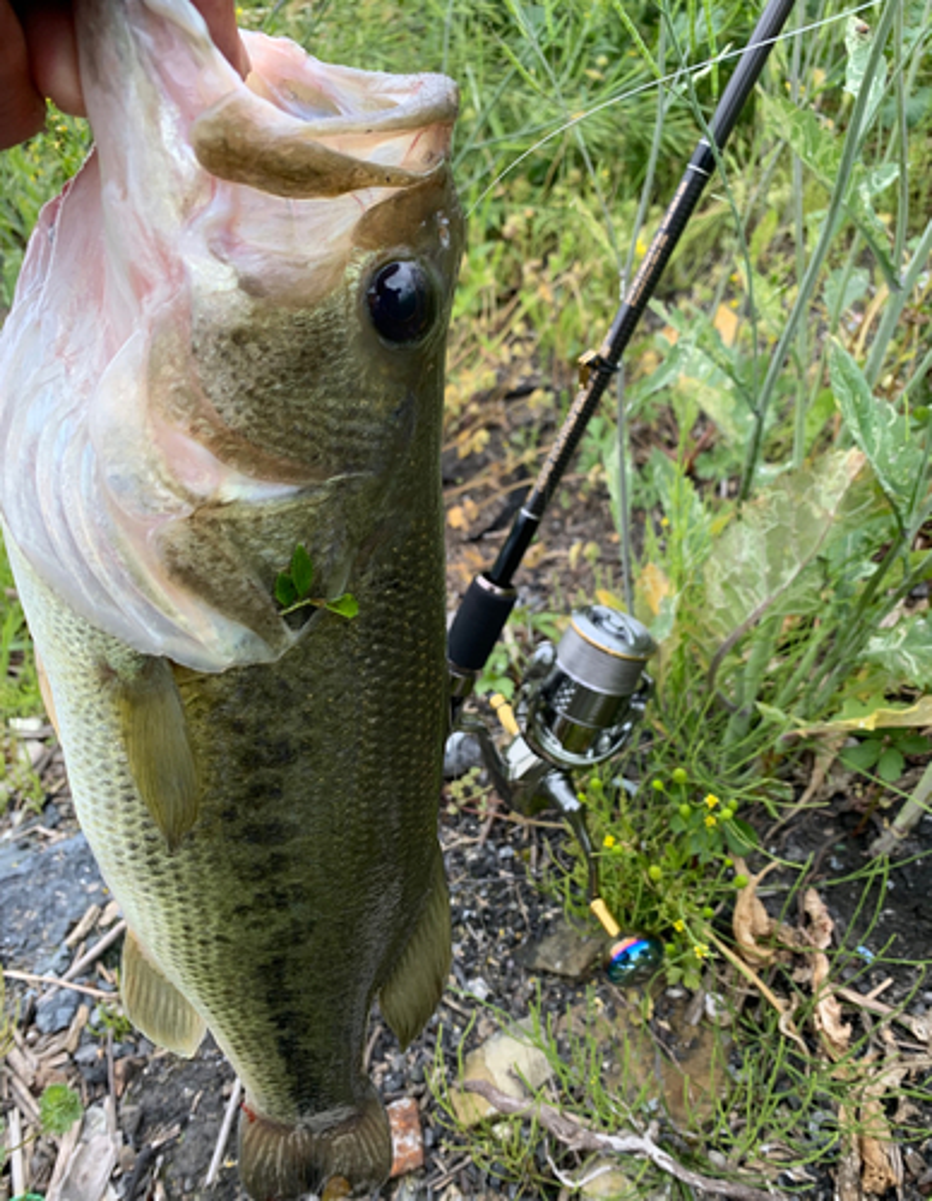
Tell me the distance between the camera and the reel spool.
Around 38.2 centimeters.
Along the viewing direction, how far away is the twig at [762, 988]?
The depth is 41.2 centimeters.
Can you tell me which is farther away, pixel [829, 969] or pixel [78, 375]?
Farther: pixel [829, 969]
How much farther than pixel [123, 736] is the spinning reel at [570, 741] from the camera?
It's 11.3 centimeters deeper.
